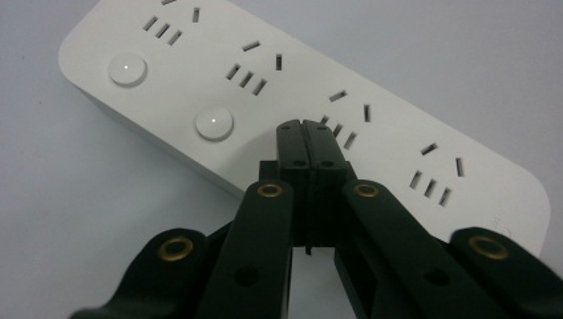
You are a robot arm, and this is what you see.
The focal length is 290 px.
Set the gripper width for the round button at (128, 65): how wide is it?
About 1.4cm.
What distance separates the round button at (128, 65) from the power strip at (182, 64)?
About 2.1cm.
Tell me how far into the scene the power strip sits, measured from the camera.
About 11.7cm.
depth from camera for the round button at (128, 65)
About 11.4cm.
